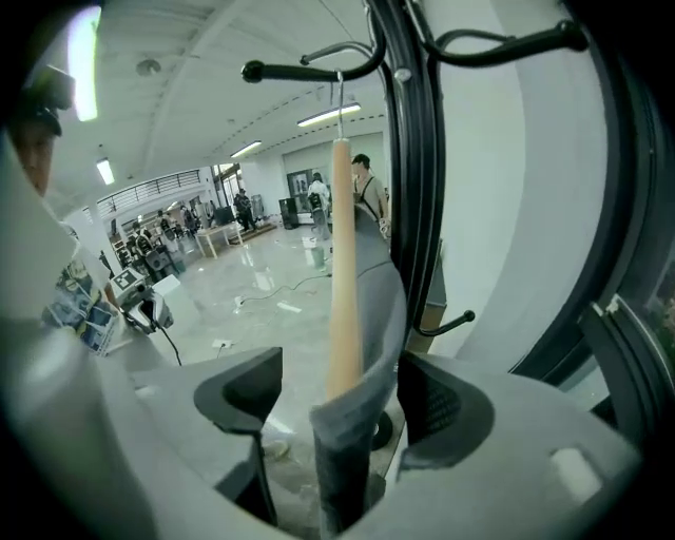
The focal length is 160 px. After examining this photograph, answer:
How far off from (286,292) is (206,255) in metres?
3.67

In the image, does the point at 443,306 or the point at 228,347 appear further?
the point at 228,347

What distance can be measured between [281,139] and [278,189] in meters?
1.61

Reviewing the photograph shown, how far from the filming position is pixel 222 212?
371.2 centimetres

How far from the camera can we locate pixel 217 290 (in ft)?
7.44

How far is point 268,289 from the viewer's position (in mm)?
2188

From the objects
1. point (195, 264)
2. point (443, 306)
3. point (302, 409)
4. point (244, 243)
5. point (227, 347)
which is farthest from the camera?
point (244, 243)

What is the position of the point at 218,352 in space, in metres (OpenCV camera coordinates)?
(-1.207, 0.854, 1.275)

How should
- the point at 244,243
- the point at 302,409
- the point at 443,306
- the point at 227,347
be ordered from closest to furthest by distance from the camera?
the point at 443,306 → the point at 302,409 → the point at 227,347 → the point at 244,243

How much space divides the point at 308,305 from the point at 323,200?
2.70 meters

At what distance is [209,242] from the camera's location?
3338mm

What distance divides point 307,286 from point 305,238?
2.08m

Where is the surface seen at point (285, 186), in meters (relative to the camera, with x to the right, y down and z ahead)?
(-1.758, -2.731, 4.794)

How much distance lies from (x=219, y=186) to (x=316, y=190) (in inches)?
181.78

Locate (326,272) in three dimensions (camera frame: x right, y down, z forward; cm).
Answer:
(-18.3, 6.5, 243.3)

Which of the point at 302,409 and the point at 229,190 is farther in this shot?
the point at 229,190

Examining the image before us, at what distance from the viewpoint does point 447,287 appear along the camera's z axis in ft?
2.29

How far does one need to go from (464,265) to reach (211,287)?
331.1cm

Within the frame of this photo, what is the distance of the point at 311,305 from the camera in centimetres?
182.7

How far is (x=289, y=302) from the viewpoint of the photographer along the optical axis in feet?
6.26

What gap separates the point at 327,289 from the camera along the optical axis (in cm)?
206.3

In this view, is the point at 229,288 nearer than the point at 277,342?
No

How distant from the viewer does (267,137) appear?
131.68 inches
